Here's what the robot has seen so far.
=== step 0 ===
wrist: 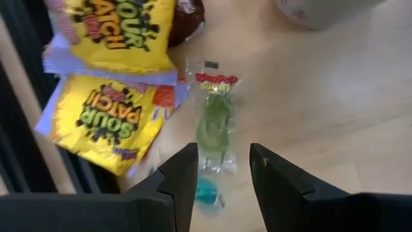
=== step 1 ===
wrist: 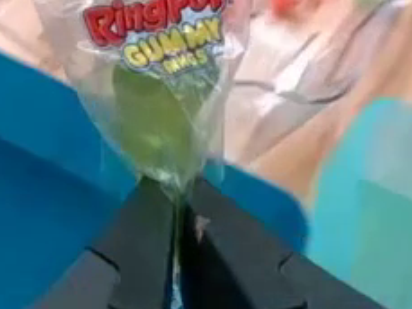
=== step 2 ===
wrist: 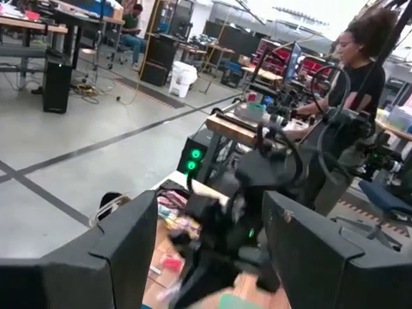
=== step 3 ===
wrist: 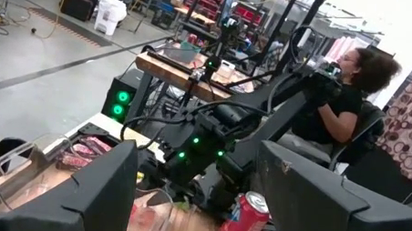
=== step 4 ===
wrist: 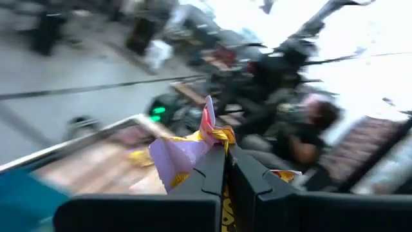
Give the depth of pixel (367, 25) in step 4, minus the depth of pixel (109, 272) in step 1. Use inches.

130.7

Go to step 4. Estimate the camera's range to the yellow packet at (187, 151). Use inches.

4.2

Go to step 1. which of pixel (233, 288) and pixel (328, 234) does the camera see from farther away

pixel (328, 234)

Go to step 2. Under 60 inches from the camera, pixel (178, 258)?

yes

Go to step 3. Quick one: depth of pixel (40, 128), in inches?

82.7

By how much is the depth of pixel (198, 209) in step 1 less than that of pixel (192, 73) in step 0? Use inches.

2.2

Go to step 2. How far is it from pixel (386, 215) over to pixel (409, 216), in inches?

7.0

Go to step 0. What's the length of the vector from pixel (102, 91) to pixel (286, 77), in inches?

4.8

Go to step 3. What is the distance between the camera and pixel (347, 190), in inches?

2.9

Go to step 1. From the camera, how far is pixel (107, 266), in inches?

2.7

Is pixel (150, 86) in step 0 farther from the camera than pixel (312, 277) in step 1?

yes

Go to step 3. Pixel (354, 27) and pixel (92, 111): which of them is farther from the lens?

pixel (354, 27)

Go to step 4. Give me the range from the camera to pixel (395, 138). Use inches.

23.5

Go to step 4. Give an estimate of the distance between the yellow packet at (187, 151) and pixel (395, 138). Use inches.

29.2

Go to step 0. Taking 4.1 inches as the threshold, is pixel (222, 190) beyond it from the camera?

yes

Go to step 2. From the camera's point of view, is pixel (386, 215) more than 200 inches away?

no

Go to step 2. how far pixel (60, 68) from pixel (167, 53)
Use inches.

105.5

